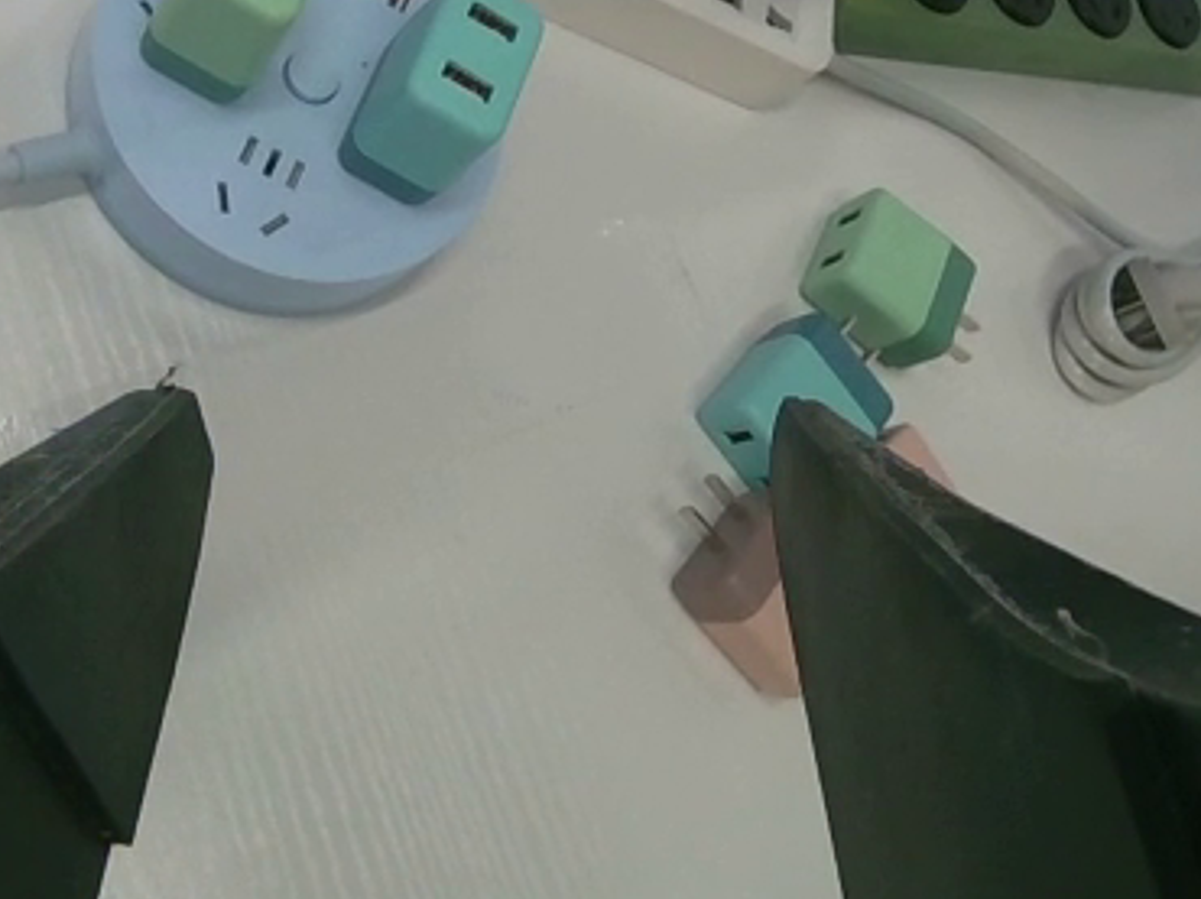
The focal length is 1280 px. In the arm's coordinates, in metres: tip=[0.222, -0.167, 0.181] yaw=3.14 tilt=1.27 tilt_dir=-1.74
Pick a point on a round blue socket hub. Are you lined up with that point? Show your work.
Round blue socket hub: pixel (235, 199)
Going straight down, the gripper lands at: (158, 560)
Offset right in the picture ≈ 0.003 m
Offset up in the picture ≈ 0.081 m
Picture right, in the arm's axes = (cos(yaw), sin(yaw)) = (cos(3.14), sin(3.14)) = (-1.000, 0.002)
Picture up, in the arm's axes = (-sin(yaw), cos(yaw)) = (-0.002, -1.000)
Move = offset right × picture right + offset up × picture up = 0.003 × (-1.000, 0.002) + 0.081 × (-0.002, -1.000) = (-0.003, -0.081) m
Goal = tip + move = (0.222, -0.167) + (-0.003, -0.081) = (0.219, -0.248) m
Length of the move = √((-0.003)² + (-0.081)²) = 0.081 m
Lined up (within 0.02 m)? 0.081 ≥ 0.02, so no
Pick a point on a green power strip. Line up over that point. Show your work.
Green power strip: pixel (1101, 17)
Going straight down, the gripper lands at: (158, 560)
Offset right in the picture ≈ 0.327 m
Offset up in the picture ≈ 0.222 m
Picture right, in the arm's axes = (cos(yaw), sin(yaw)) = (cos(3.14), sin(3.14)) = (-1.000, 0.002)
Picture up, in the arm's axes = (-sin(yaw), cos(yaw)) = (-0.002, -1.000)
Move = offset right × picture right + offset up × picture up = 0.327 × (-1.000, 0.002) + 0.222 × (-0.002, -1.000) = (-0.327, -0.221) m
Goal = tip + move = (0.222, -0.167) + (-0.327, -0.221) = (-0.105, -0.388) m
Length of the move = √((-0.327)² + (-0.221)²) = 0.395 m
Lined up before moving (within 0.02 m)? 0.395 ≥ 0.02, so no
